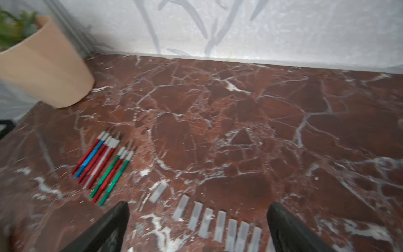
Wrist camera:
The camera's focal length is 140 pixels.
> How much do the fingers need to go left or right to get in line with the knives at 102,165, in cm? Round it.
Left: 22 centimeters
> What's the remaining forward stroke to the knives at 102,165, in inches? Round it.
8 inches
